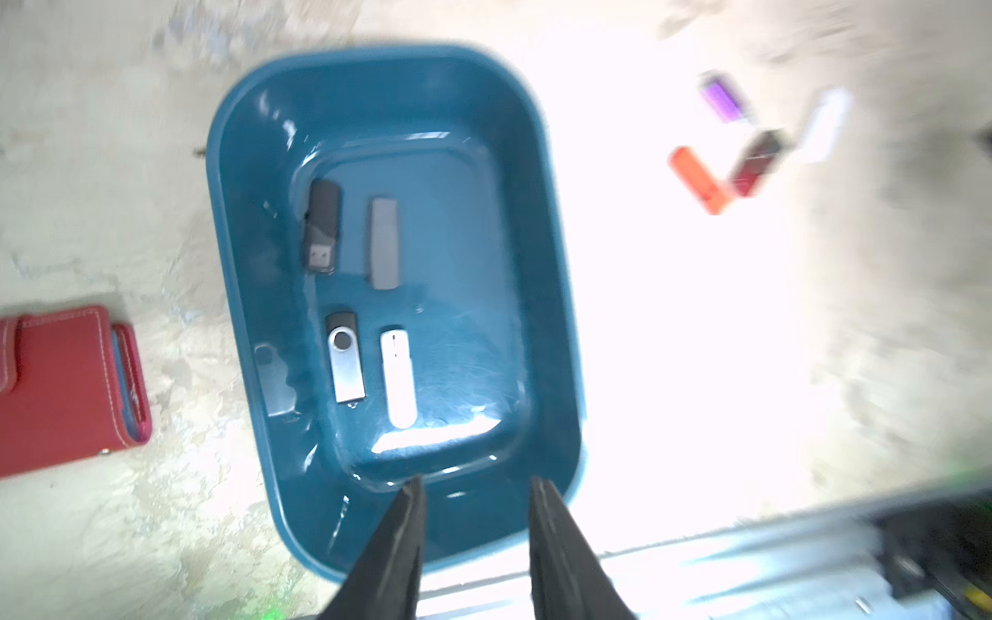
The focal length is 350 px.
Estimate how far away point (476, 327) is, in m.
0.235
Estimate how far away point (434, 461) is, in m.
0.232
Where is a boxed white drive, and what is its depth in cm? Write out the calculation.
Location: (399, 378)
Edges: (393, 329), (404, 427)
Apparent size = √((404 - 393)² + (427 - 329)²) = 99 px
Real size ≈ 6.0 cm
Depth = focal length × real size / apparent size = 350 × 6.0 / 99 = 21.2 cm
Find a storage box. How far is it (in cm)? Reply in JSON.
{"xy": [528, 257], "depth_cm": 22.7}
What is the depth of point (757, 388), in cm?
28.0
